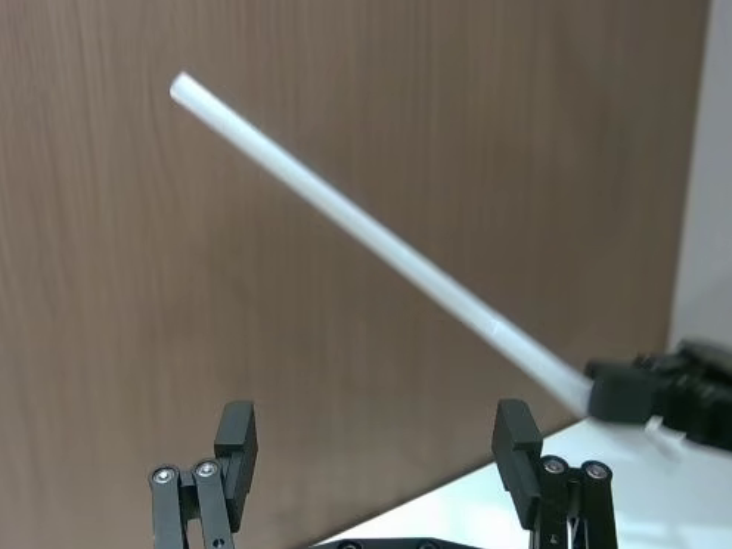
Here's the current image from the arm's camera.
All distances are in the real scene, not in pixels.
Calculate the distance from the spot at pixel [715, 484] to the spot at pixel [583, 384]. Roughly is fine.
49 cm
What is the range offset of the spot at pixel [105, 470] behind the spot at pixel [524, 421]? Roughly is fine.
20 cm
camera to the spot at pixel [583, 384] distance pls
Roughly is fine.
20 cm
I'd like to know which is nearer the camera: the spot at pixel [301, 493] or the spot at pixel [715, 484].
the spot at pixel [301, 493]
